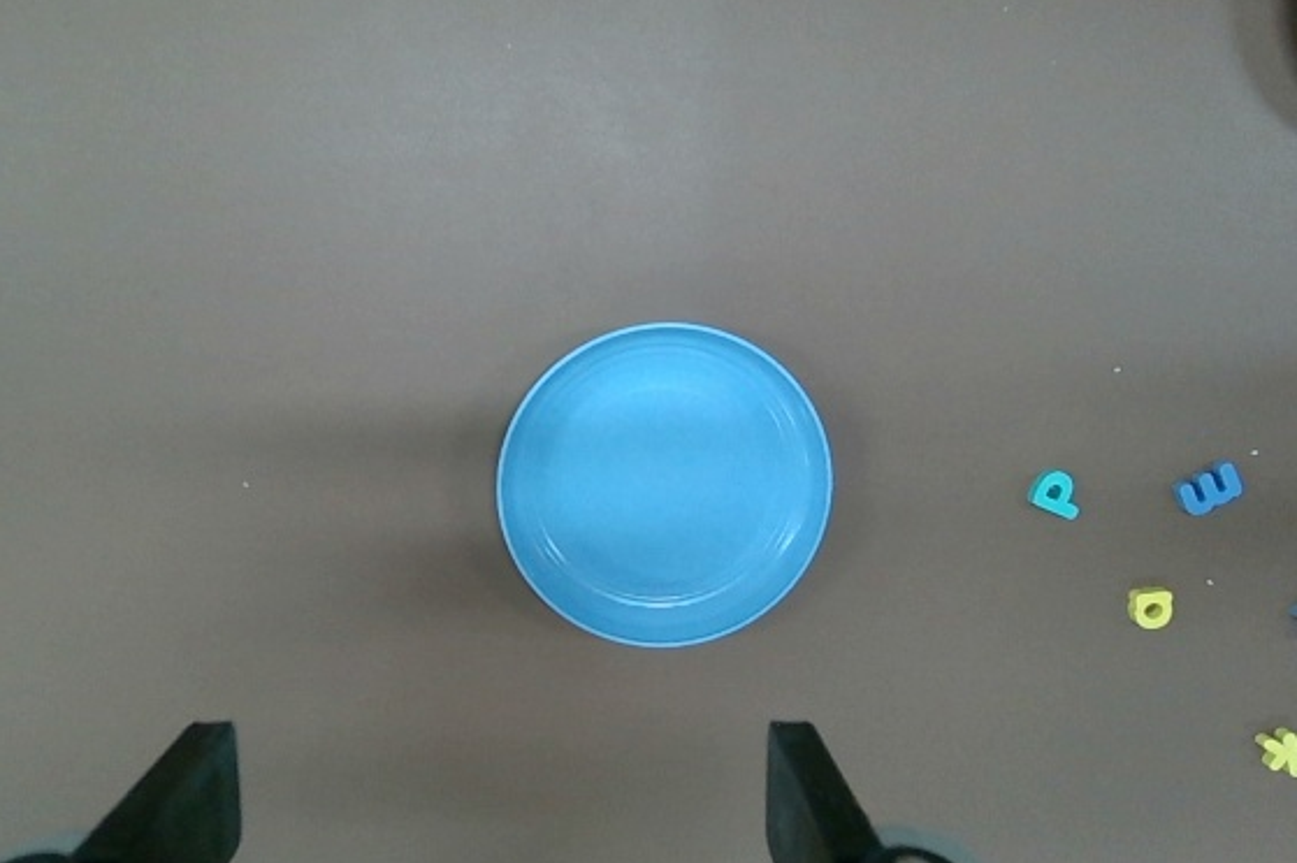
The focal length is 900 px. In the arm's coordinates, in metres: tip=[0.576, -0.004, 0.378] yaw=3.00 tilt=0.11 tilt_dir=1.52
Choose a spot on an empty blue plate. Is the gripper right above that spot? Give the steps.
Empty blue plate: at (664, 486)
Where the gripper would land: (537, 390)
Gap right in the image ≈ 0.075 m
Gap up in the image ≈ -0.063 m
Image right, in the arm's axes = (cos(yaw), sin(yaw)) = (cos(3.00), sin(3.00)) = (-0.990, 0.141)
Image up, in the arm's axes = (-sin(yaw), cos(yaw)) = (-0.141, -0.990)
Move = gap right * image right + gap up * image up = 0.075 * (-0.990, 0.141) + (-0.063) * (-0.141, -0.990) = (-0.065, 0.073) m
New position = tip + move = (0.576, -0.004) + (-0.065, 0.073) = (0.511, 0.069) m
Length of the move = sqrt((-0.065)^2 + 0.073^2) = 0.098 m
Lined up (within 0.02 m)? 0.098 >= 0.02, so no
